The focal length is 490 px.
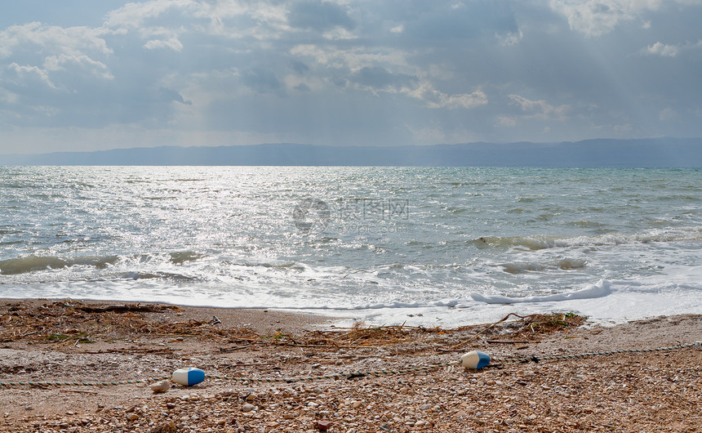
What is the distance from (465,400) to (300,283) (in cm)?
592

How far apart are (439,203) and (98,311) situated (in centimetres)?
1854

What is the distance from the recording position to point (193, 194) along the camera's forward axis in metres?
31.6

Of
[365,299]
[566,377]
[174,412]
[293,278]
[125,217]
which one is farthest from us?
[125,217]

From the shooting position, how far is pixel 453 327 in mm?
6004

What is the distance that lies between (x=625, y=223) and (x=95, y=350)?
52.7ft

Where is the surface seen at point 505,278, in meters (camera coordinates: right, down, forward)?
(2.81, 1.12, 8.97)

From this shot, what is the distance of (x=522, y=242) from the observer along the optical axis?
12.7 metres

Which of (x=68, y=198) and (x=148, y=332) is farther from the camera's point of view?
(x=68, y=198)

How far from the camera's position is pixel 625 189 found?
31.5m

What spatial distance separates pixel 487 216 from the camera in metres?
17.9

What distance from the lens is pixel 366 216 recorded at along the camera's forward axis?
19.3m

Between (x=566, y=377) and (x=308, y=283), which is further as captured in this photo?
(x=308, y=283)

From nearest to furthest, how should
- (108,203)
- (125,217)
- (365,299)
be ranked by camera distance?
1. (365,299)
2. (125,217)
3. (108,203)

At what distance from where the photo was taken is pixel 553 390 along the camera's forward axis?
3320 mm

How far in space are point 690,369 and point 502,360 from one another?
1.35m

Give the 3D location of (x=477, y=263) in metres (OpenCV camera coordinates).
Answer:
(2.62, 0.97, 10.20)

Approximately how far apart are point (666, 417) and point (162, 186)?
42.1 meters

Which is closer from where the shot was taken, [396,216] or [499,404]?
[499,404]

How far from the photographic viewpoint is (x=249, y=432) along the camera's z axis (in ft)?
8.98

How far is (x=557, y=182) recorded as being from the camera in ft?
133

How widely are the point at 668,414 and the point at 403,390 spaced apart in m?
1.58

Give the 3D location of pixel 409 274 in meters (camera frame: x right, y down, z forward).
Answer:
(1.10, 1.09, 9.34)
